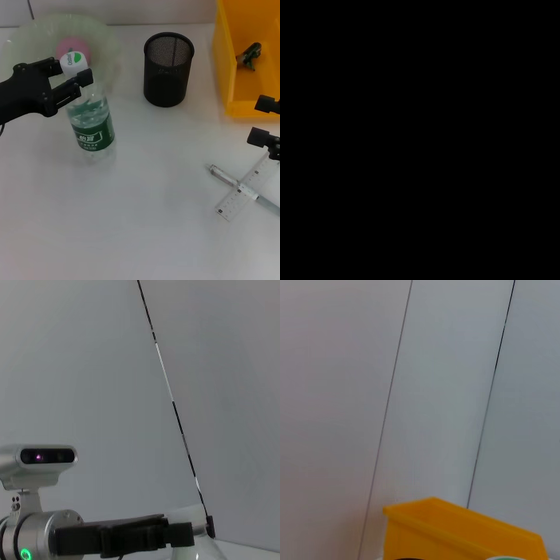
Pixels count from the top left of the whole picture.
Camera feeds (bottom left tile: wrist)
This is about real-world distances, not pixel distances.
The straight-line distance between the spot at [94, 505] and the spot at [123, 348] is 0.317 metres.
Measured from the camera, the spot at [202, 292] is 0.829 metres away.
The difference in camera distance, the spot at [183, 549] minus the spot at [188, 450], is -0.556 metres.
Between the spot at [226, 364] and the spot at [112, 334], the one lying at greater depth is the spot at [112, 334].
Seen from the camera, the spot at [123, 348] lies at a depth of 0.978 metres.
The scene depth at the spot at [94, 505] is 0.933 metres.
